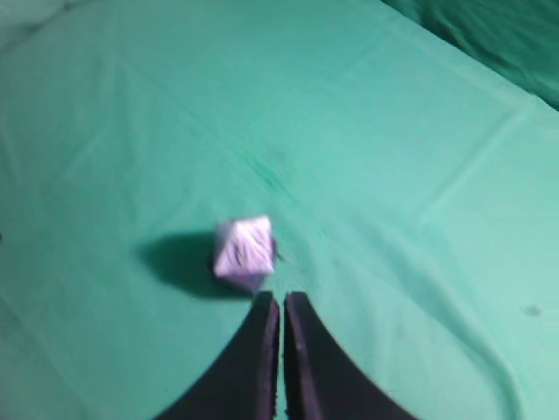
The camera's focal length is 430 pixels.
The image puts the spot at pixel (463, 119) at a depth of 60.6 cm.
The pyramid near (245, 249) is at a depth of 43.3 cm.
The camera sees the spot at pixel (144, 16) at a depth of 71.7 cm.
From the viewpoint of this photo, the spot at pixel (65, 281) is 51.7 cm away.
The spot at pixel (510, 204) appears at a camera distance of 54.7 cm.
